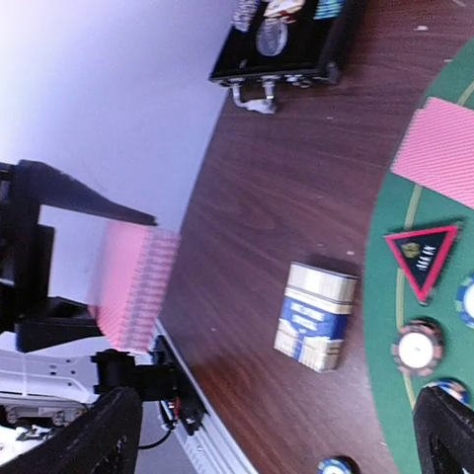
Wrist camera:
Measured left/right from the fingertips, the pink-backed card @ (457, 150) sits fourteen centimetres to the right.
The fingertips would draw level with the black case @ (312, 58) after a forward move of thirty-three centimetres.
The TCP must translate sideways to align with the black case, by four centimetres to the right.
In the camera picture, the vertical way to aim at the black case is up.
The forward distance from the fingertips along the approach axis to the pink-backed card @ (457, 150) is eighteen centimetres.
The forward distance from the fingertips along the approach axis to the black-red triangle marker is fifteen centimetres.
